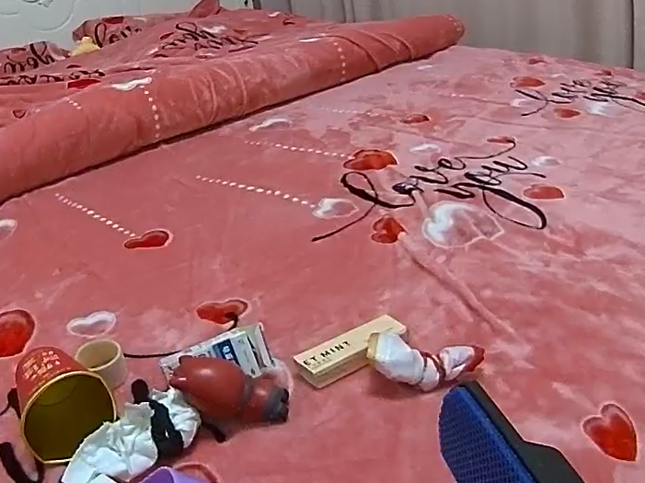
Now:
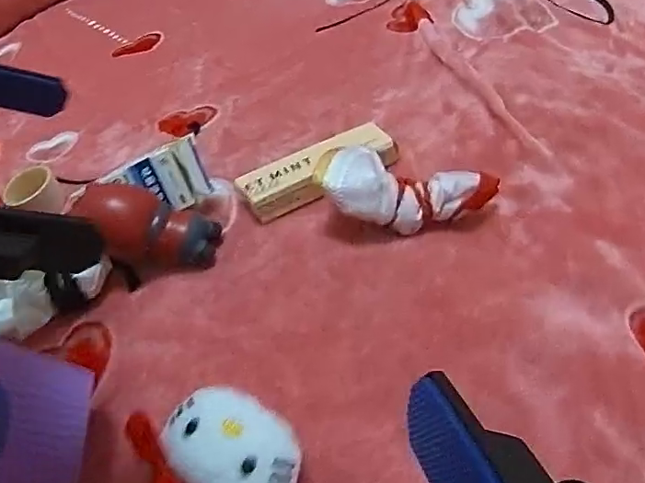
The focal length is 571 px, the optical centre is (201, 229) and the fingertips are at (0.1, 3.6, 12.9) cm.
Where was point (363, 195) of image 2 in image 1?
[404, 364]
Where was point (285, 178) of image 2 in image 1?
[335, 355]
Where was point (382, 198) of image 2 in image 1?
[415, 366]
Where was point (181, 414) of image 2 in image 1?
out of view
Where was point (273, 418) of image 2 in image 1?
out of view
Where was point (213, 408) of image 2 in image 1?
out of view
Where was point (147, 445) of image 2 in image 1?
out of view
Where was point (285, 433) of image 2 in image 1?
out of view
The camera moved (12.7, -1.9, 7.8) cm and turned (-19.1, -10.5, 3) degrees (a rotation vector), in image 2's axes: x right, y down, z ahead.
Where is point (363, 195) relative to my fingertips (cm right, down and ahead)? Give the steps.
Match in image 1: (404, 364)
Lens distortion: too large to triangulate
Estimated depth ≈ 26.0 cm
Right of the camera ≈ 7.6 cm
Down from the camera ≈ -1.6 cm
Offset = (right, down, depth) − fingertips = (7.6, -1.6, 26.0) − (0.1, 3.6, 12.9) = (7.5, -5.2, 13.1) cm
Is that point where the fingertips would close? no
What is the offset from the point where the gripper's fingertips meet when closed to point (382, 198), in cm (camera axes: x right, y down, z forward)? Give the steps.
Match in image 1: (415, 366)
Lens distortion: too large to triangulate
Estimated depth ≈ 25.9 cm
Right of the camera ≈ 8.6 cm
Down from the camera ≈ -1.4 cm
Offset = (right, down, depth) − fingertips = (8.6, -1.4, 25.9) − (0.1, 3.6, 12.9) = (8.5, -5.0, 13.0) cm
Is that point where the fingertips would close? no
